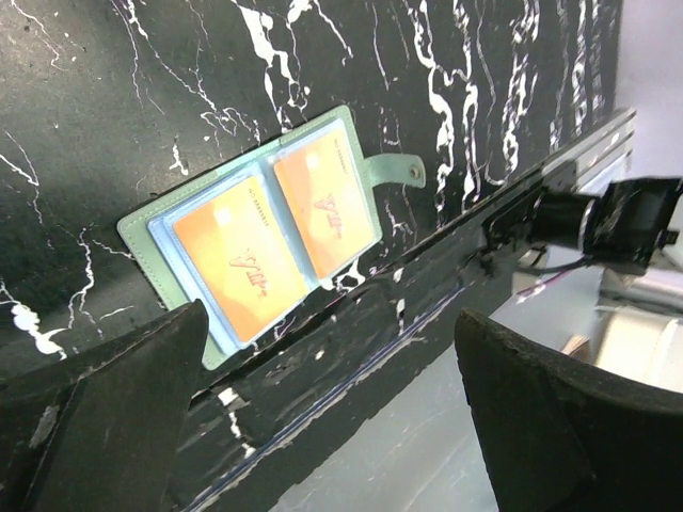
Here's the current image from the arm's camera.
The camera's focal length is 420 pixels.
Measured from the camera, the orange credit card near x=231, y=237 is nine inches away.
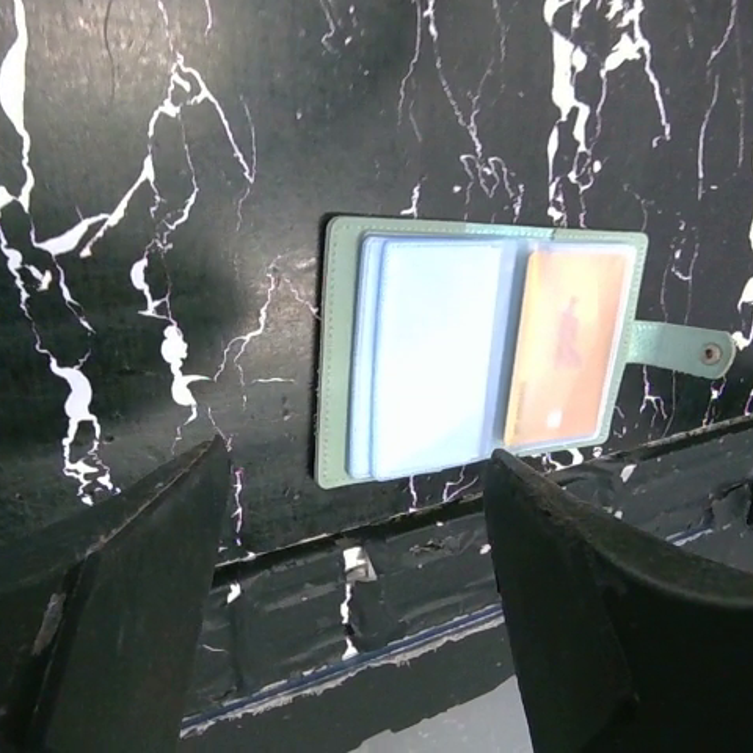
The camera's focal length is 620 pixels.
Measured from the camera, the orange credit card near x=571, y=297 is ten inches away.
